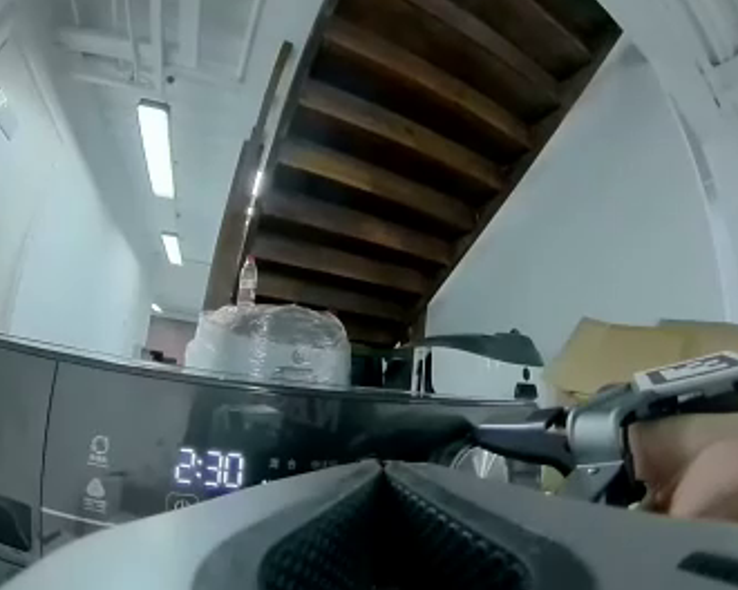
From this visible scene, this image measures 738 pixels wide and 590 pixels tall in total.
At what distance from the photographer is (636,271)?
3.803ft

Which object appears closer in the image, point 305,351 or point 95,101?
point 305,351

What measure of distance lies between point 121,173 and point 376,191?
2.555 metres

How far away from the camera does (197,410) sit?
17.8 cm

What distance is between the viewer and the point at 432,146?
1.546 metres

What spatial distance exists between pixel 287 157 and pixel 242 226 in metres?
0.607

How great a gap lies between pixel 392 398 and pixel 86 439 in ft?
0.632

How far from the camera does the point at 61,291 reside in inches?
78.23

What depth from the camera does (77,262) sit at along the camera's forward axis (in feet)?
7.109

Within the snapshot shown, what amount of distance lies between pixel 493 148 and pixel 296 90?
40.83 inches

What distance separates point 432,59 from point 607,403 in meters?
1.622

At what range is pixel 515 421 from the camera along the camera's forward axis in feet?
0.656

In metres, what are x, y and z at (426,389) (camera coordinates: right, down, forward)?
(0.230, 0.386, 1.323)

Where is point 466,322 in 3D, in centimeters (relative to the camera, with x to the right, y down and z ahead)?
(60.6, 17.4, 204.8)

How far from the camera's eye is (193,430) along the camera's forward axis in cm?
17.4

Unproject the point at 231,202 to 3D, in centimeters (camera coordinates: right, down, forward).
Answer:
(-83.6, -56.6, 193.8)

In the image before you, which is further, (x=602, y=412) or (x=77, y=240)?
(x=77, y=240)

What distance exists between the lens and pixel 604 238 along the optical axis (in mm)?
1300

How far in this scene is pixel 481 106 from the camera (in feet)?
4.727

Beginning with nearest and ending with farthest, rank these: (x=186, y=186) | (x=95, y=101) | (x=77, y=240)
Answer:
(x=95, y=101) < (x=77, y=240) < (x=186, y=186)

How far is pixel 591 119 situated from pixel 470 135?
2.058ft

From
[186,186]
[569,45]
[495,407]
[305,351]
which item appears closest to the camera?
[495,407]
